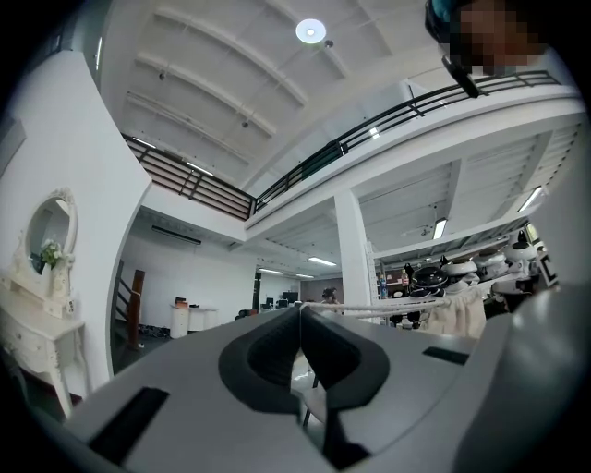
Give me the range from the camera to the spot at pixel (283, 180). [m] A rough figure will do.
2.97

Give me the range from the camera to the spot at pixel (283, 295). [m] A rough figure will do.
6.32

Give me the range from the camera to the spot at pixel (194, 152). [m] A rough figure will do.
4.16

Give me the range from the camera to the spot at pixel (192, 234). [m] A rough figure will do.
3.03

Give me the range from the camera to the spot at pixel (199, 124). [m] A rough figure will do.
3.26

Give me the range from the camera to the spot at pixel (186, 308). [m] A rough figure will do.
2.38

